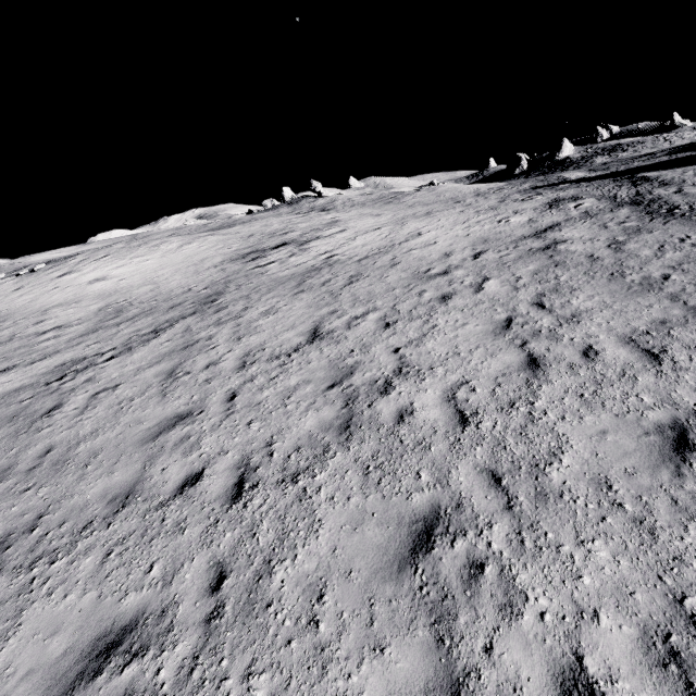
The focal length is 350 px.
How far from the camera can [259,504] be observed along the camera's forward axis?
557cm

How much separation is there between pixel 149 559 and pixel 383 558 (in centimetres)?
343

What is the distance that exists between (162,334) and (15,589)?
8.37 meters

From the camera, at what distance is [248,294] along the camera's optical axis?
47.0 ft

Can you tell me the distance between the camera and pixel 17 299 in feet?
57.6

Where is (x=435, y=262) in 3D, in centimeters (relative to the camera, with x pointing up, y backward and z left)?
(335, -1366, -344)

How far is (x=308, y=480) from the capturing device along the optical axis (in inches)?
229

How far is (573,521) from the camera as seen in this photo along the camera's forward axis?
177 inches

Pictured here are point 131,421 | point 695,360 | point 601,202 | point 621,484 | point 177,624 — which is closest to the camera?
point 177,624

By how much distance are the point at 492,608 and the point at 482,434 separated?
2.63 meters

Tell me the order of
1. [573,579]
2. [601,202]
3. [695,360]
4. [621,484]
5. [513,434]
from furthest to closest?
[601,202] → [695,360] → [513,434] → [621,484] → [573,579]

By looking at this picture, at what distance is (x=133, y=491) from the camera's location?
627 cm

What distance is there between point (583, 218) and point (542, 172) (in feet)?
150

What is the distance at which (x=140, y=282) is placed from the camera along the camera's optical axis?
57.8 ft

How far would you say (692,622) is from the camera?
3.47m

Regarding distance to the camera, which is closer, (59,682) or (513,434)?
(59,682)

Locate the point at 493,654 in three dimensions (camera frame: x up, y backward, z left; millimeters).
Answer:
(-3115, -3541, -1477)

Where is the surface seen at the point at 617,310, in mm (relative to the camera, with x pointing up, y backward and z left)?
(911, -8445, -6532)

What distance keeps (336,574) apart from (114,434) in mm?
6164

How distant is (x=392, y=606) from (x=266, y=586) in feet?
5.31

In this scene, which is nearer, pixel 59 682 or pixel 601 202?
pixel 59 682

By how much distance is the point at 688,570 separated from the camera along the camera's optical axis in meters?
3.84

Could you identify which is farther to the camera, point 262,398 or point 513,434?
point 262,398
